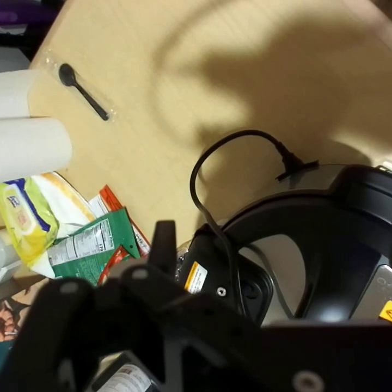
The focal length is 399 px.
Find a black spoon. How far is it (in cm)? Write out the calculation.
Pixel: (84, 92)
Edges: (59, 66), (100, 117)
Apparent size = sqrt((100 - 59)**2 + (117 - 66)**2) = 65 px
Real size ~ 12.3 cm
Depth = focal length * real size / apparent size = 399 * 12.3 / 65 = 75.5 cm
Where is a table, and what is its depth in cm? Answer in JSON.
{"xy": [272, 87], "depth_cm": 60.4}
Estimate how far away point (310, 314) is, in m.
0.34
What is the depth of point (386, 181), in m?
0.36
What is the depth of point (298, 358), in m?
0.07
